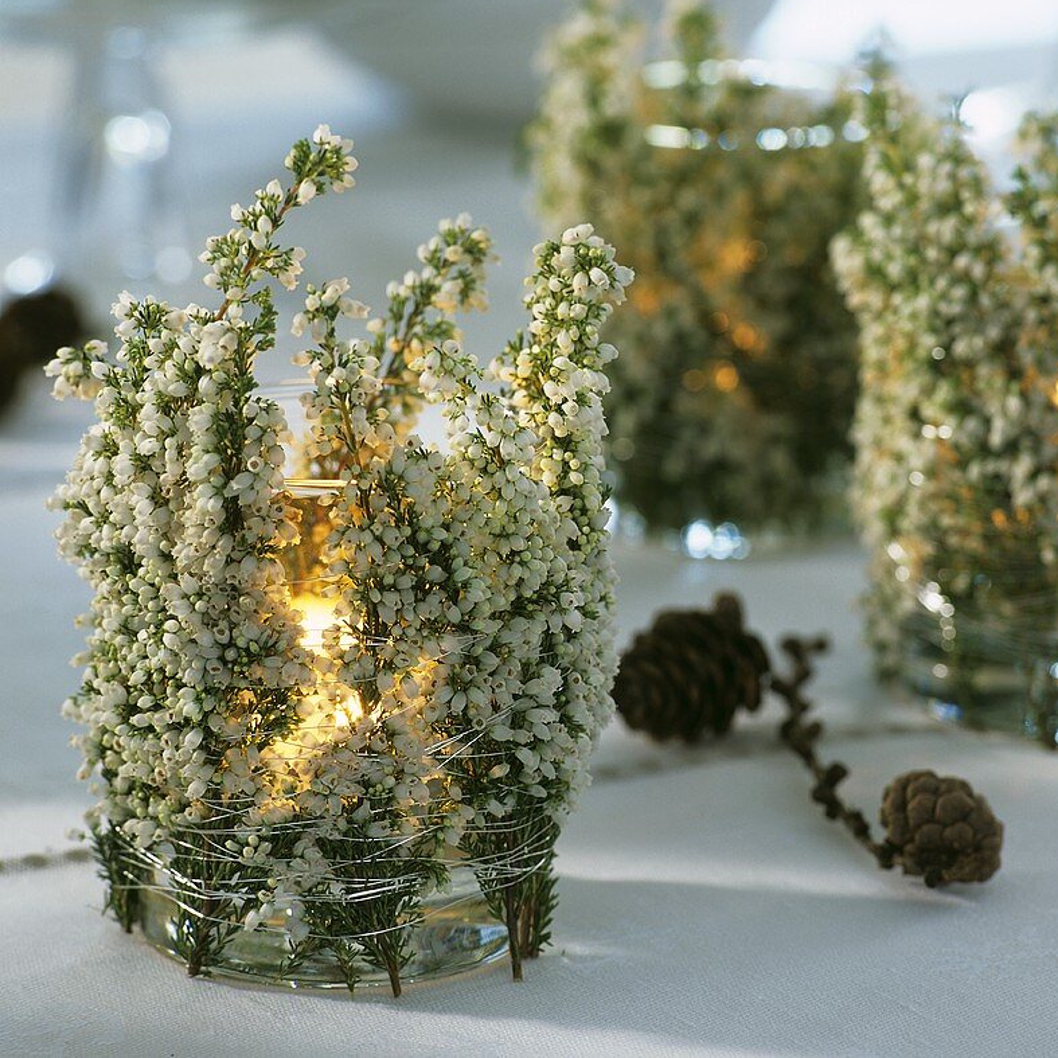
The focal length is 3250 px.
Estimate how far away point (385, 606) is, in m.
0.432
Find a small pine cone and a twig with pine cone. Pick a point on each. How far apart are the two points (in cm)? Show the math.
Small pine cone: pixel (691, 674), depth ≈ 52.4 cm
Twig with pine cone: pixel (736, 678), depth ≈ 52.7 cm
Difference in the image plane ≈ 0.7 cm
Depth difference = 52.7 - 52.4 = 0.3 cm
Total distance = √(difference in the image plane² + depth difference²) = √(0.7² + 0.3²) = 0.8 cm
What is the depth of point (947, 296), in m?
0.506
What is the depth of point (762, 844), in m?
0.493
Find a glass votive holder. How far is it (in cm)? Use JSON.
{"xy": [733, 308], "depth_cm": 60.1}
